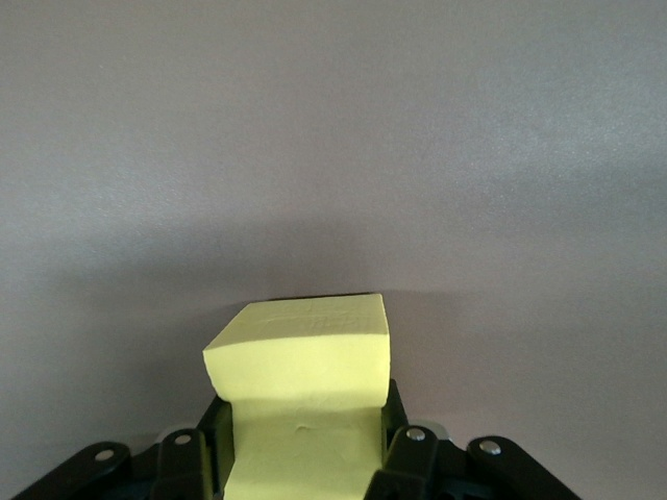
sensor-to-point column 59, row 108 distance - 7.9 inches.
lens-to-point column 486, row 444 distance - 4.2 inches.
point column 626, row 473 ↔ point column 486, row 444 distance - 5.8 inches.
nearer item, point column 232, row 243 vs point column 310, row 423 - Point column 310, row 423.
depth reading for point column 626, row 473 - 7.7 inches.
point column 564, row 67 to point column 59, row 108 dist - 9.4 inches.
